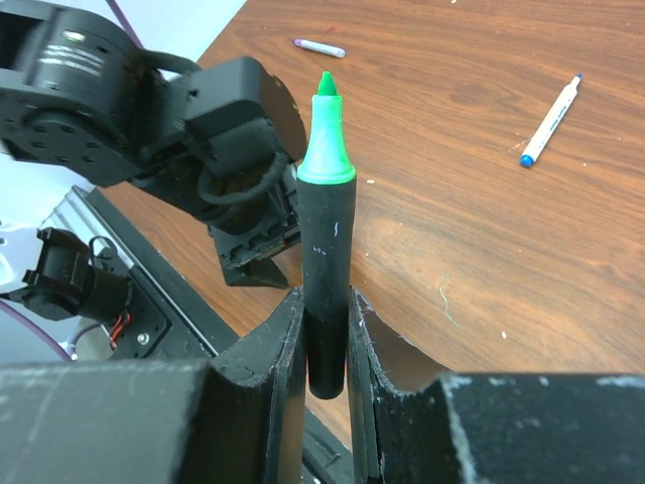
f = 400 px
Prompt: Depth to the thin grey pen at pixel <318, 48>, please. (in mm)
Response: About 566 mm

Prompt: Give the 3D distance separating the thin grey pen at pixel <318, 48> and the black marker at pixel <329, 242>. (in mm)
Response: About 541 mm

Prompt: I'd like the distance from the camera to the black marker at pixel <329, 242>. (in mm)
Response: About 107 mm

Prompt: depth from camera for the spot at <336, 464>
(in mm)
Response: About 351 mm

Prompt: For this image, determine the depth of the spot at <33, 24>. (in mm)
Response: About 203 mm

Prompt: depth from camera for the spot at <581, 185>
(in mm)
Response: About 355 mm

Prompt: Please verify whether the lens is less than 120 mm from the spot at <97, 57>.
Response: No

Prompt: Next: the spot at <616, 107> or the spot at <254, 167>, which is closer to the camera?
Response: The spot at <254, 167>

